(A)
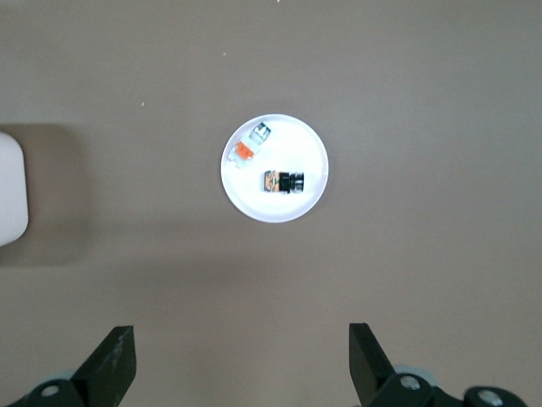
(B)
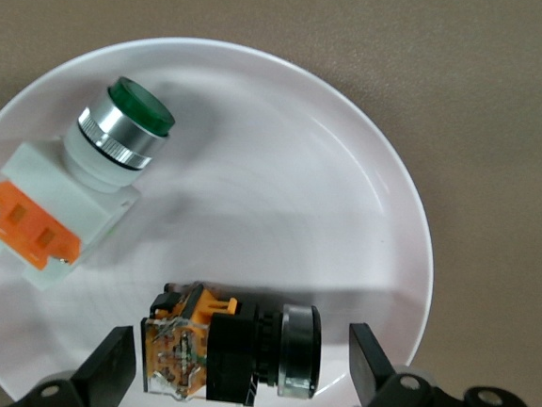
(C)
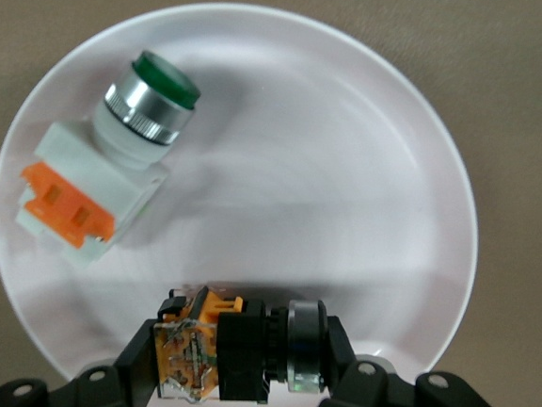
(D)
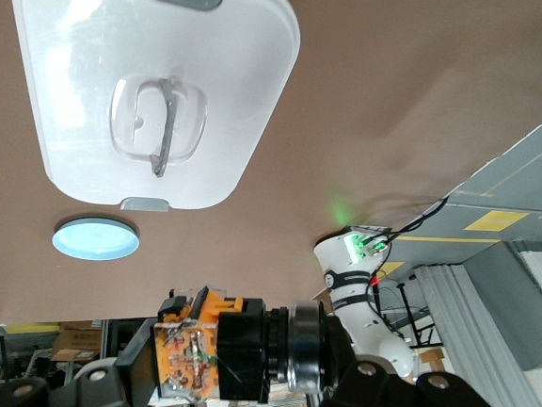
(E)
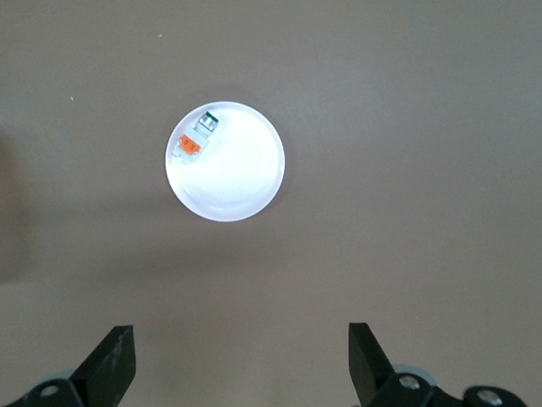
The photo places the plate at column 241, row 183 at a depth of 22.7 inches.
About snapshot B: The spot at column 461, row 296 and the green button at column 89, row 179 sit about 6.2 inches from each other.
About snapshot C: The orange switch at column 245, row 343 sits 5.1 inches from the camera.
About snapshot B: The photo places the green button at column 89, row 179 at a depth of 4.6 inches.
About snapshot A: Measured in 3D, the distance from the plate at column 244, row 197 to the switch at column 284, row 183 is 3.0 inches.
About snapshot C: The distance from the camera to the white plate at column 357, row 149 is 5.3 inches.
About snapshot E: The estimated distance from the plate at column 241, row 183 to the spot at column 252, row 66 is 7.1 inches.
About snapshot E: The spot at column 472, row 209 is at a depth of 23.8 inches.
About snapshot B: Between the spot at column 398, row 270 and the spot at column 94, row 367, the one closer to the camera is the spot at column 94, row 367.
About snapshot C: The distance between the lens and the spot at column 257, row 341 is 5.1 inches.
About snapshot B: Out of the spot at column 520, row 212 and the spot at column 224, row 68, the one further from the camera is the spot at column 520, row 212.
